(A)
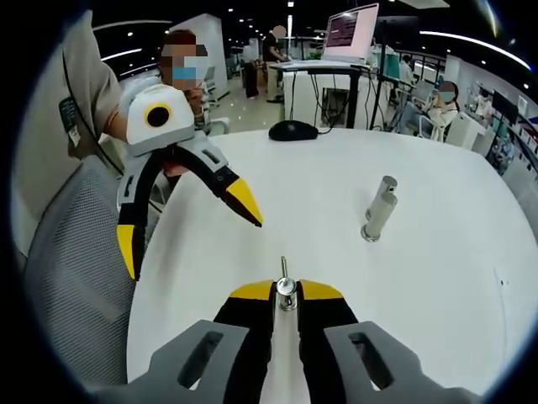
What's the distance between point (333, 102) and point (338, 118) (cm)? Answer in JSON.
{"estimate_cm": 23.2}
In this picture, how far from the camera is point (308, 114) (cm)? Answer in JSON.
{"estimate_cm": 183.1}
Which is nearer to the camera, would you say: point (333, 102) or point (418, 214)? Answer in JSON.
{"estimate": "point (418, 214)"}
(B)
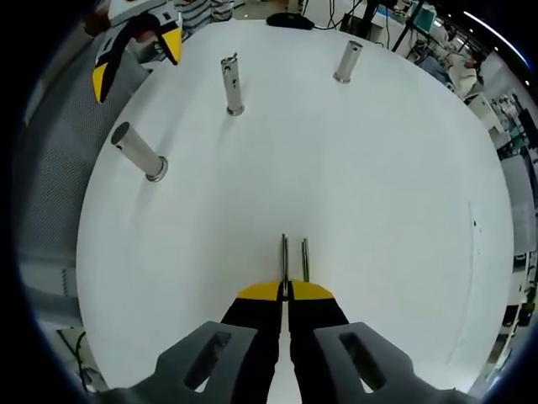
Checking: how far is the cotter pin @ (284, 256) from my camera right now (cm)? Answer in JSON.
{"estimate_cm": 13.0}
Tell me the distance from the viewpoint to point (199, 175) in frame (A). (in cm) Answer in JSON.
{"estimate_cm": 17.8}
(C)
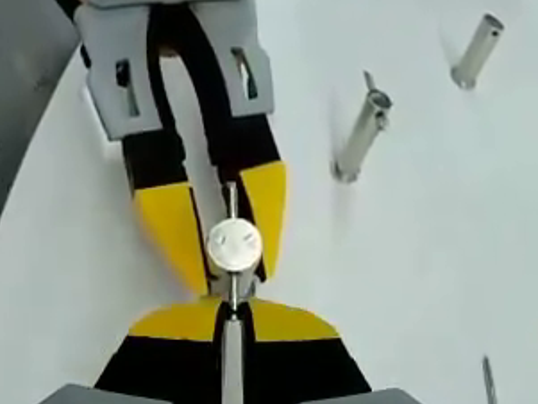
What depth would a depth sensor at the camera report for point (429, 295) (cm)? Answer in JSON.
{"estimate_cm": 19.4}
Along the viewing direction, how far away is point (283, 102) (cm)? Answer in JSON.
{"estimate_cm": 24.8}
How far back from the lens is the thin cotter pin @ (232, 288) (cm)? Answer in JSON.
{"estimate_cm": 12.7}
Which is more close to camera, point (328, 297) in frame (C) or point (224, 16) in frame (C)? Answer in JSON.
{"estimate": "point (224, 16) in frame (C)"}
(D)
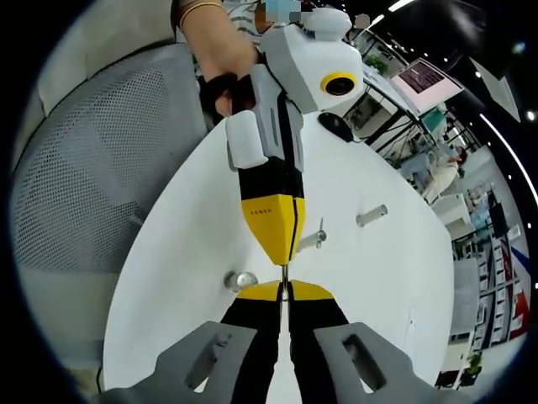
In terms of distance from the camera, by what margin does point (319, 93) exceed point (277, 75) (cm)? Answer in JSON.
{"estimate_cm": 2.2}
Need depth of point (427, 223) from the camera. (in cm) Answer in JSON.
{"estimate_cm": 50.9}
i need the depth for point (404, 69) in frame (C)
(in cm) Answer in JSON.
{"estimate_cm": 28.3}
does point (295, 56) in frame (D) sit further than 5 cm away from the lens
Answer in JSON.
{"estimate": true}
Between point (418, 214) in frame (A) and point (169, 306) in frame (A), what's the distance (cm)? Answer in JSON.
{"estimate_cm": 36.2}
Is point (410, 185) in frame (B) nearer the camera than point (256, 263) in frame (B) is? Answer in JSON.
{"estimate": false}
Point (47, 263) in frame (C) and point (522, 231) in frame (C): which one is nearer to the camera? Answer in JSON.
{"estimate": "point (47, 263) in frame (C)"}
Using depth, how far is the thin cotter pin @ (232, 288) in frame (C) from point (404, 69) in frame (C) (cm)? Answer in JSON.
{"estimate_cm": 24.1}
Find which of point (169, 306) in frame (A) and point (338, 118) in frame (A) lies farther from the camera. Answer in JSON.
{"estimate": "point (338, 118) in frame (A)"}
